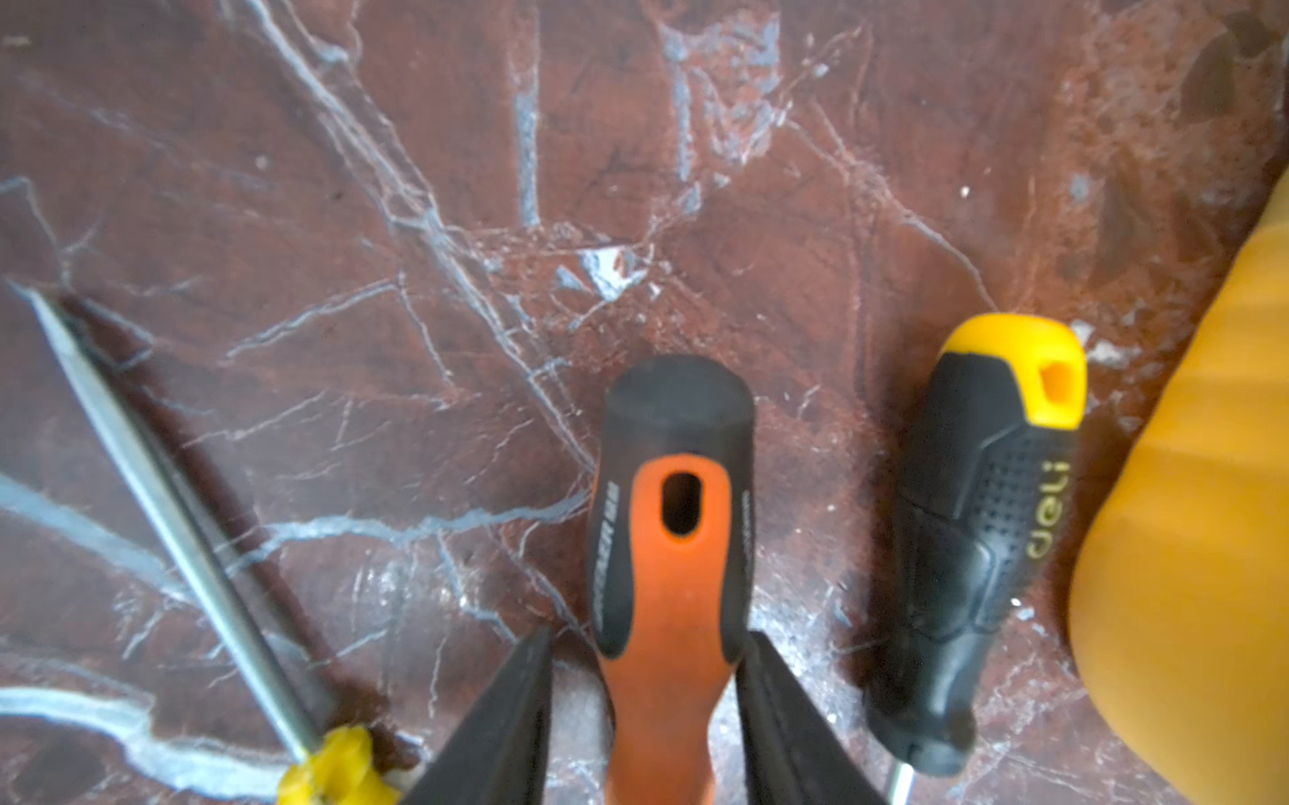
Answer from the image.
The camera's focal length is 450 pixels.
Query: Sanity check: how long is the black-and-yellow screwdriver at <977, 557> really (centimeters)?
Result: 8.6
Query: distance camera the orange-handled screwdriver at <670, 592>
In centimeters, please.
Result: 6.8
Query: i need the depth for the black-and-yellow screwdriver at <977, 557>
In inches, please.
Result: 3.2
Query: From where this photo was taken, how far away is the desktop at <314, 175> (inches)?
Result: 3.3
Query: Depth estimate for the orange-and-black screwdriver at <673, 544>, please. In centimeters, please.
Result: 6.7
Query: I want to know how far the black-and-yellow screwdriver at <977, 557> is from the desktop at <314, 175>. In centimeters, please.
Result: 13.8
